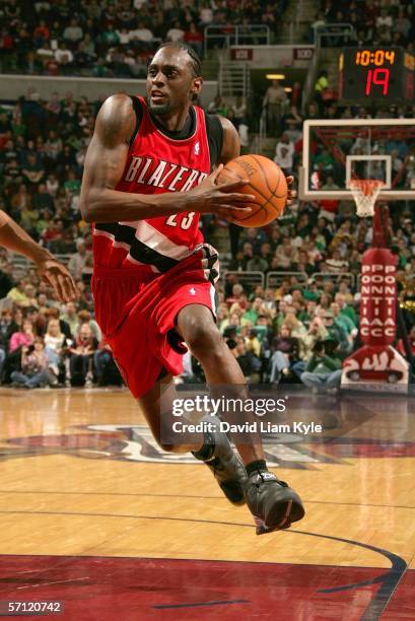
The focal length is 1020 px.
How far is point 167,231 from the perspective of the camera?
16.3 ft

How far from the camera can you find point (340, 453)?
30.1 feet

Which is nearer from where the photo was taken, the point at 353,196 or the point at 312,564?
the point at 312,564

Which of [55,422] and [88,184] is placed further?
[55,422]

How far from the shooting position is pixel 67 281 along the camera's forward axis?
4.48m

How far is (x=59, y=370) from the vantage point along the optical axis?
53.3 feet

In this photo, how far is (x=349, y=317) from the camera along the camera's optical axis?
1589 cm

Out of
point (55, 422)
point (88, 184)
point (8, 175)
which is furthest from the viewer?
point (8, 175)

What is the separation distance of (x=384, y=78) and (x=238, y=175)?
10304 mm

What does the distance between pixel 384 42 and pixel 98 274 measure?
1909cm

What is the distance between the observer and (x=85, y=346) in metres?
16.1

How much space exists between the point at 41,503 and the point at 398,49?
390 inches

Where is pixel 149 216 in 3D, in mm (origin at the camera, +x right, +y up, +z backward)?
(-257, 417, -4547)

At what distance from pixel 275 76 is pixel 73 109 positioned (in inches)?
188

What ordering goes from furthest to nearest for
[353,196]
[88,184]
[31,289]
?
[31,289] → [353,196] → [88,184]

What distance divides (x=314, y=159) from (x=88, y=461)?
7.74 meters

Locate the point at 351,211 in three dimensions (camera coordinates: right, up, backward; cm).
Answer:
(285, 196, -2025)

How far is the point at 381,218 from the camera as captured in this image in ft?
48.6

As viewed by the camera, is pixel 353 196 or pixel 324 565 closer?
pixel 324 565

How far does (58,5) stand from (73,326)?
1153 cm

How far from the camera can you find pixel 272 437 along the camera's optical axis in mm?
10117

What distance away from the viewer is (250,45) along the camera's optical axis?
24250 mm

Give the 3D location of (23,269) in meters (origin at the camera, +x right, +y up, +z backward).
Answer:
(-3.51, 0.79, -19.59)
